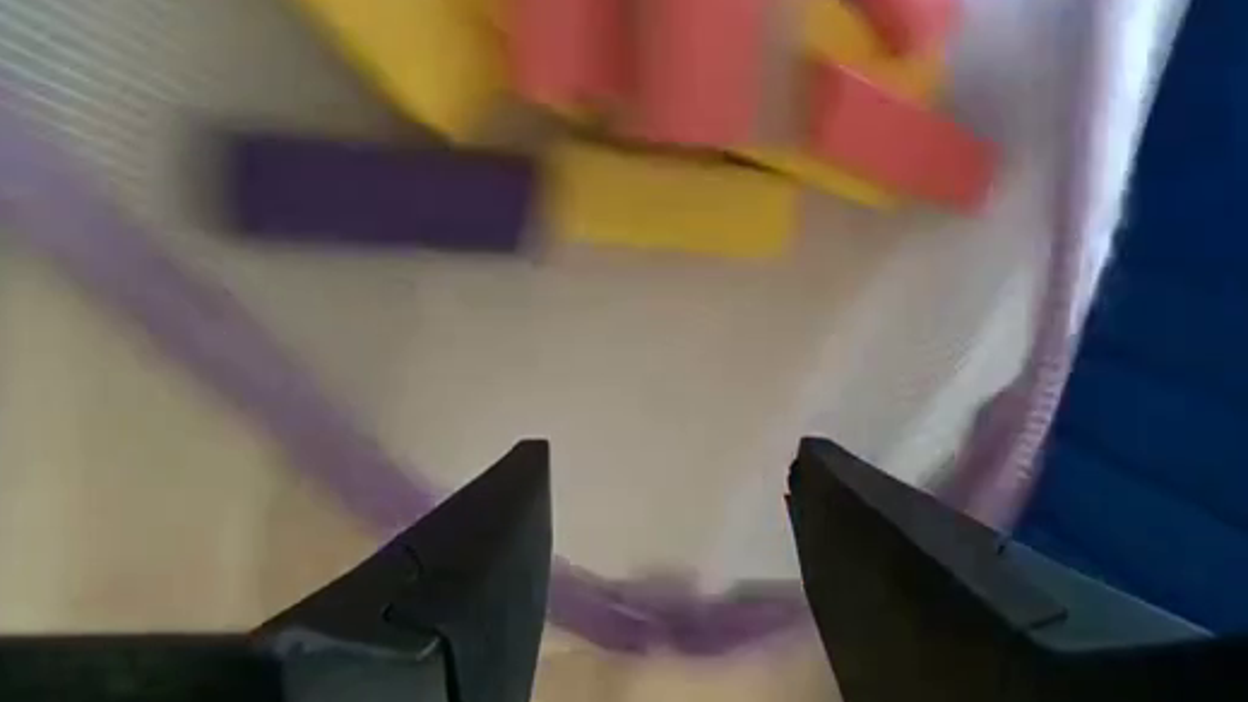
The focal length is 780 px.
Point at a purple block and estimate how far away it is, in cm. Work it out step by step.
Location: (328, 191)
Endpoints: (229, 183), (533, 207)
Apparent span = sqrt((533 - 229)^2 + (207 - 183)^2) = 305 px
Actual span ≈ 6.9 cm
Depth = focal length * actual span / apparent span = 780 * 6.9 / 305 = 17.6 cm
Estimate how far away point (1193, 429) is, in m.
0.238
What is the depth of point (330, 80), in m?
0.180
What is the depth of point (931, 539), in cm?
7.4
